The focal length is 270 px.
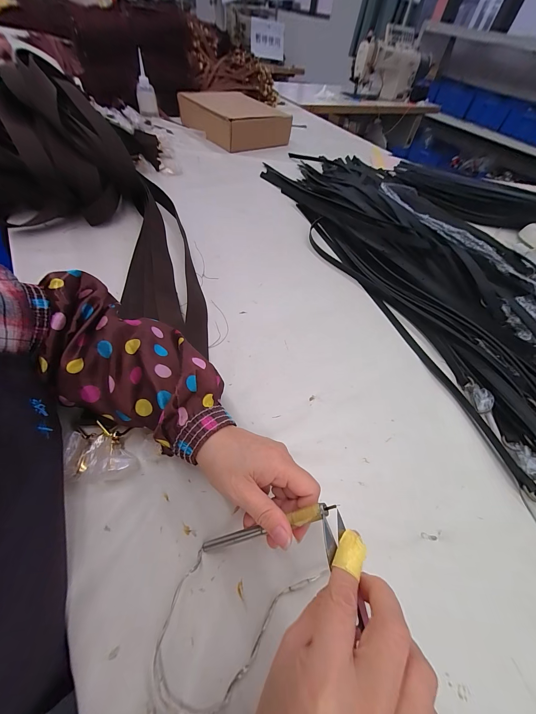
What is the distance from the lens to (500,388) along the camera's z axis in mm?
378

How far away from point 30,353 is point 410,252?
0.593 metres

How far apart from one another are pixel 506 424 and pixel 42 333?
0.566m

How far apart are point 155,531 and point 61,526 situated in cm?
8.0

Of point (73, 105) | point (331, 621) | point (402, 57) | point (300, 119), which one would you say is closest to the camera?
point (331, 621)

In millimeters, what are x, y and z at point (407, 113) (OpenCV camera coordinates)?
(809, -1413, 1547)

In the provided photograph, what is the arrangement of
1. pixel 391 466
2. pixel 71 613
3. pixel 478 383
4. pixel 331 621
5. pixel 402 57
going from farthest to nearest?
pixel 402 57 → pixel 478 383 → pixel 391 466 → pixel 71 613 → pixel 331 621

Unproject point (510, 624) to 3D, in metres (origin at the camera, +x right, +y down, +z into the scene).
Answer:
(0.227, 0.251, 0.250)

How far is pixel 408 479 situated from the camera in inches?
12.48

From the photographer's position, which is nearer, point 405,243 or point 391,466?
point 391,466

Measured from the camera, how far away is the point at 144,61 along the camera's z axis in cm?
93.1

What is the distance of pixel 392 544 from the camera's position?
276 millimetres

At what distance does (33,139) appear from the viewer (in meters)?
0.436

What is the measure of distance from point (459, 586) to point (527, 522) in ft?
0.381

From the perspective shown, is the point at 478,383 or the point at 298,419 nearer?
the point at 298,419

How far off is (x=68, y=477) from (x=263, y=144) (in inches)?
42.99

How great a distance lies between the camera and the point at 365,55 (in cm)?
131.3

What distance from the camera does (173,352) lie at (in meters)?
0.303

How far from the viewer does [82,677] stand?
196mm

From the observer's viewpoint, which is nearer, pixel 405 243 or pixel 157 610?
pixel 157 610

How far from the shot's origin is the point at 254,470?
0.219 meters

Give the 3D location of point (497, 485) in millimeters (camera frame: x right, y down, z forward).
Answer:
(275, 155, 320)

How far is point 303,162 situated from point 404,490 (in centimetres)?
94.3
